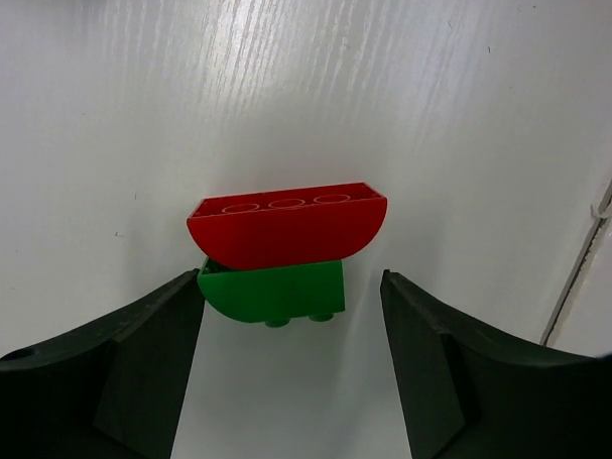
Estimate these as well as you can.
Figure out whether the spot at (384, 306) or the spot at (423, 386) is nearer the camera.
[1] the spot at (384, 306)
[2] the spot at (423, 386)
2
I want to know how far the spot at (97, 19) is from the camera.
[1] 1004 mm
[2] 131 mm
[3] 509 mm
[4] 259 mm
2
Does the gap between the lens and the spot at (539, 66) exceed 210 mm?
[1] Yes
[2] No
2
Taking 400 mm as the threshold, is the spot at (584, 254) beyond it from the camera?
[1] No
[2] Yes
1
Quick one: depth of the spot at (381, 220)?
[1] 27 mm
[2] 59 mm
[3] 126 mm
3
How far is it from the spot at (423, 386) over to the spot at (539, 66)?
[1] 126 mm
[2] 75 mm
1
